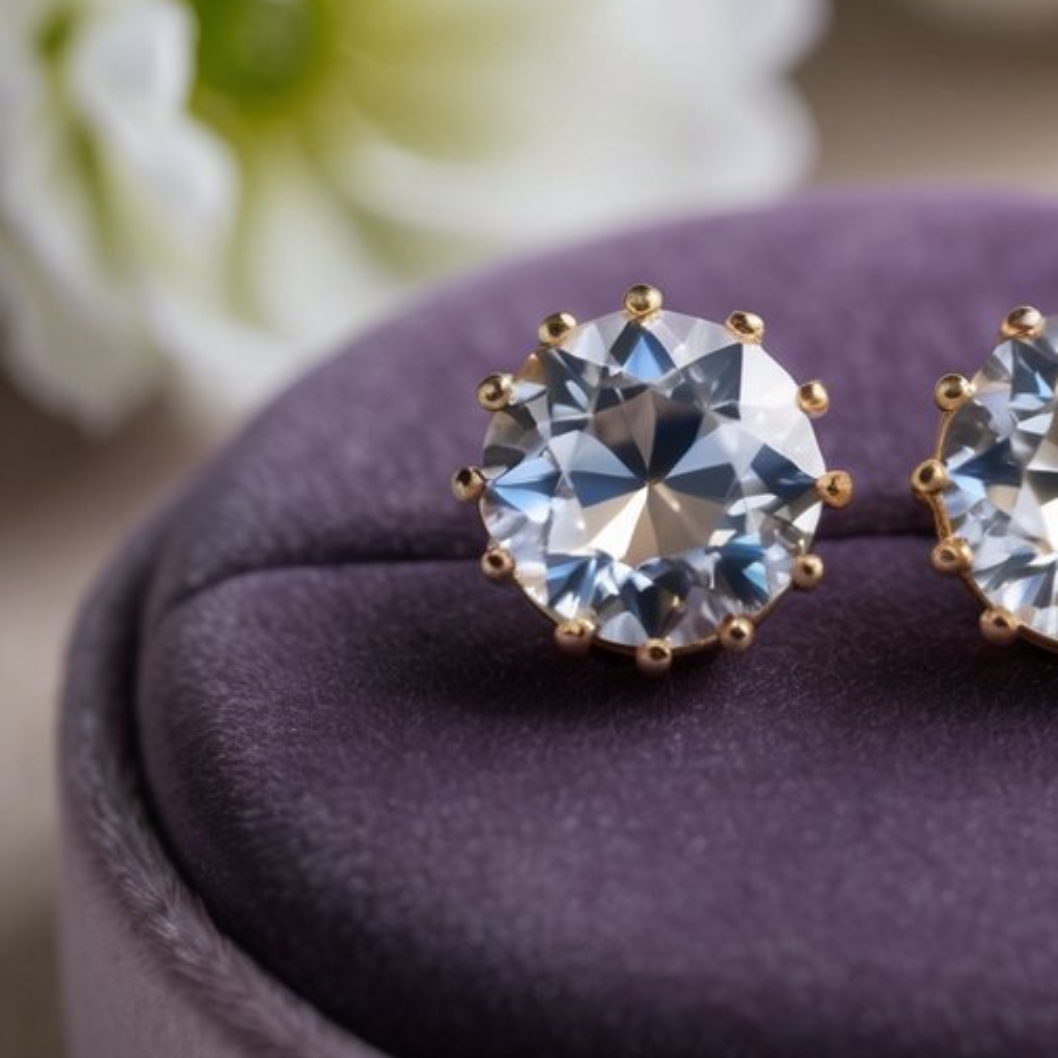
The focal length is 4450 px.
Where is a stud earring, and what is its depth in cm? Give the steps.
Location: (651, 479)
Endpoints: (494, 372), (809, 590)
Size in pixels = √((809 - 494)² + (590 - 372)²) = 383 px
Physical size ≈ 1.2 cm
Distance from the camera = focal length · physical size / size in pixels = 4450 · 1.2 / 383 = 13.9 cm
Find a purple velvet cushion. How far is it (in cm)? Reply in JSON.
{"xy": [874, 735], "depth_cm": 13.7}
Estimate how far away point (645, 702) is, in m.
0.14
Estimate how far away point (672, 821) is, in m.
0.13
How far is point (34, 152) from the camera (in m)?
0.16
